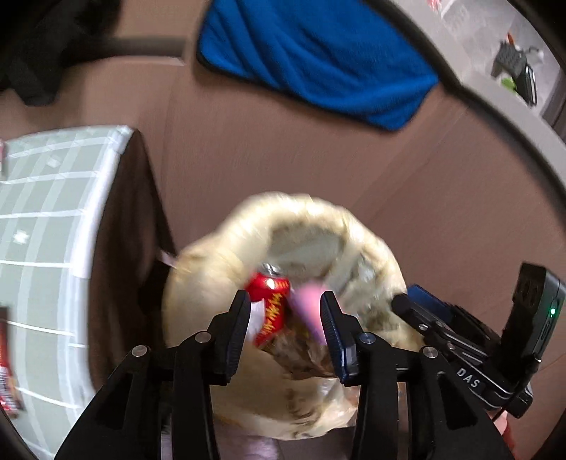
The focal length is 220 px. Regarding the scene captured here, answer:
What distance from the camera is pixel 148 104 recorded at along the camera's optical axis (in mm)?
190

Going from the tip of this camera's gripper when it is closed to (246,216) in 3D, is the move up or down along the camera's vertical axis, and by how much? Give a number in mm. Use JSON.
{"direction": "up", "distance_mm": 55}

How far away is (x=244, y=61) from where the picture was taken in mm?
179

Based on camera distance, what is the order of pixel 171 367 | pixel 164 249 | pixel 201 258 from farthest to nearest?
pixel 164 249
pixel 201 258
pixel 171 367

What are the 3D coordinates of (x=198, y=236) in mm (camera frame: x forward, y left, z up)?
(427, 176, 5)

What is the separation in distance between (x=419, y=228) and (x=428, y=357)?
0.358m

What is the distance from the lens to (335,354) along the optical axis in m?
0.079

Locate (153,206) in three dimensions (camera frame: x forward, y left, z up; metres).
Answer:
(0.271, 0.188, 0.047)

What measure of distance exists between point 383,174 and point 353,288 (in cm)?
27.7

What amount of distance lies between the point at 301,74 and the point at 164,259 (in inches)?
15.33

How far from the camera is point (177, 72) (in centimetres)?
17.1

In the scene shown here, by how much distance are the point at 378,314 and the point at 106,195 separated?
1.017ft

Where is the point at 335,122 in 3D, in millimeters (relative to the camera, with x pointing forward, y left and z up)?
(291, -78, 178)

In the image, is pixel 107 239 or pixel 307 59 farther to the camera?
pixel 307 59

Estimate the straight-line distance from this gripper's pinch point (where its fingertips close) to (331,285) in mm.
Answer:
176

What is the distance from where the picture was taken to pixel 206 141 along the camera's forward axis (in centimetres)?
26.4

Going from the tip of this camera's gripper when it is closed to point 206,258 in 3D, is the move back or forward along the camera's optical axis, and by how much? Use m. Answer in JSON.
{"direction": "forward", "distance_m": 0.024}

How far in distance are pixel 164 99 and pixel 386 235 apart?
455 millimetres

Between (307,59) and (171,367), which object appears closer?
(171,367)

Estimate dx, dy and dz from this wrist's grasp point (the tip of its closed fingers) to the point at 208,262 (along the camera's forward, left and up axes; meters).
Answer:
(0.021, 0.054, 0.018)

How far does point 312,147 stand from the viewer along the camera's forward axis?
0.324 metres

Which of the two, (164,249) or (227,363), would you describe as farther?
(164,249)

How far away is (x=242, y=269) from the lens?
0.164 metres

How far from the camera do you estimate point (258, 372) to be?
11.6 cm

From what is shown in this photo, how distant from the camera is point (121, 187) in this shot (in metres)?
0.169

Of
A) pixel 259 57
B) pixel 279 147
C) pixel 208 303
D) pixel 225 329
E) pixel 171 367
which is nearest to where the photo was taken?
pixel 171 367

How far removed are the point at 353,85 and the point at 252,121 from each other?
15.0cm
